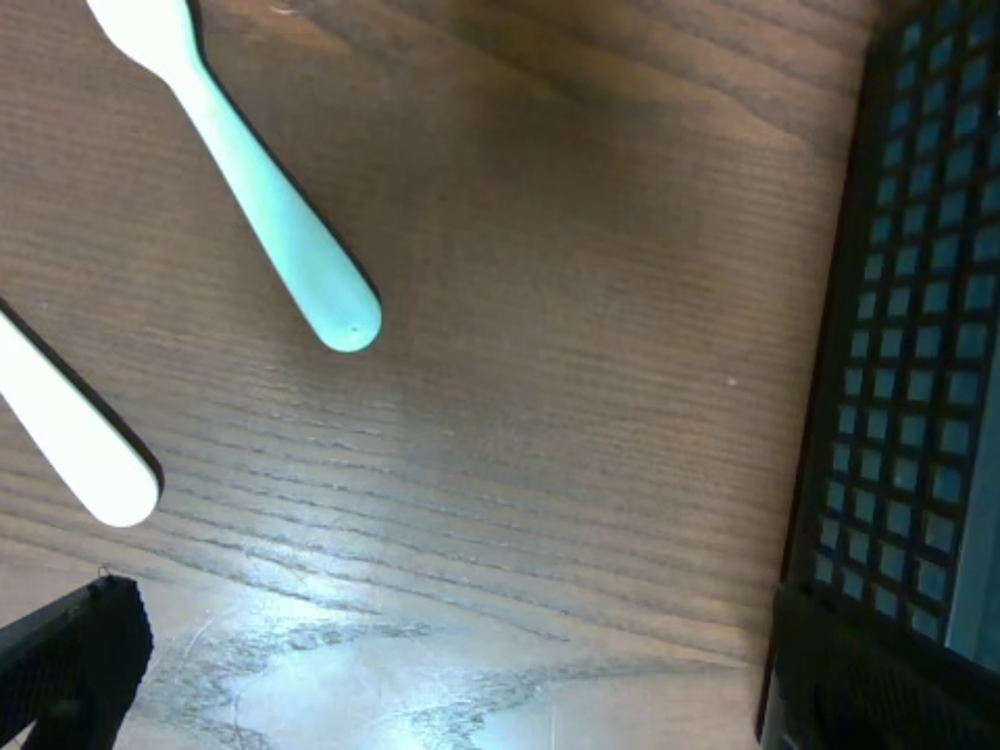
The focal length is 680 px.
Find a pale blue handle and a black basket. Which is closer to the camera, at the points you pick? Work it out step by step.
Pale blue handle: at (326, 282), depth ≈ 21.8 cm
Black basket: at (951, 555), depth ≈ 16.1 cm
Comparison: 16.1 < 21.8
Closer to the camera: black basket
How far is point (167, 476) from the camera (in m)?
0.220
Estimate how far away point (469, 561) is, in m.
0.229
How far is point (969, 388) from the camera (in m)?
0.166
